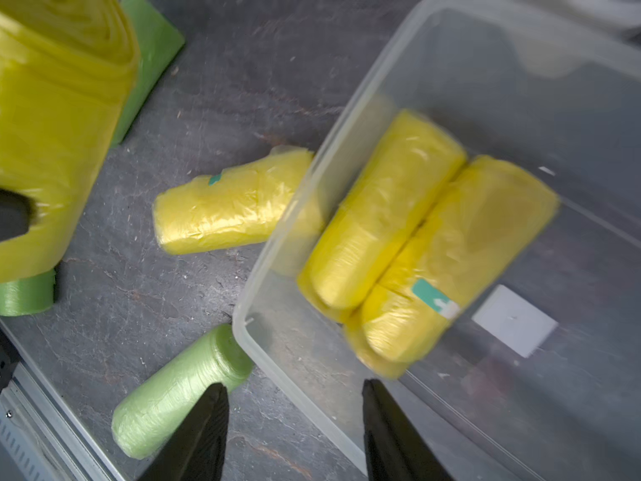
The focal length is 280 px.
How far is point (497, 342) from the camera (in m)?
0.20
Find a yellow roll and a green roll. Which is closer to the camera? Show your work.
Yellow roll: pixel (417, 158), depth ~ 16.9 cm
Green roll: pixel (22, 297), depth ~ 30.3 cm
Comparison: 16.9 < 30.3
Closer to the camera: yellow roll
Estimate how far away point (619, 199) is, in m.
0.18
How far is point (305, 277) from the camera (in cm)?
19.9
